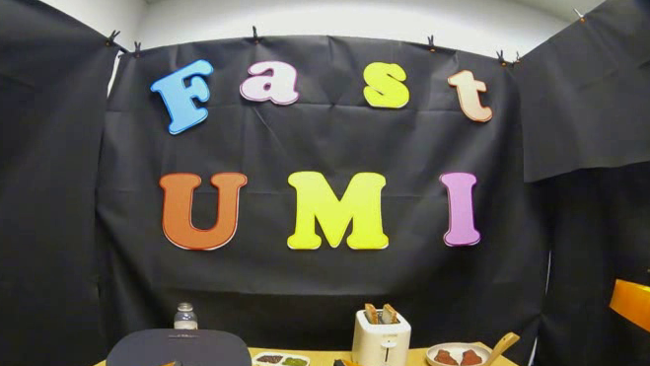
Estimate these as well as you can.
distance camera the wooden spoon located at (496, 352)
47.6 cm
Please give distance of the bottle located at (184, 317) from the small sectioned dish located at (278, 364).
29.6 cm
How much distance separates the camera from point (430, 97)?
128.1 cm
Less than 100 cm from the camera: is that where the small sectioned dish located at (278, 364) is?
yes
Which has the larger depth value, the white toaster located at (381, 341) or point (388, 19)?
point (388, 19)
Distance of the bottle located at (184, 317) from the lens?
67.0 cm
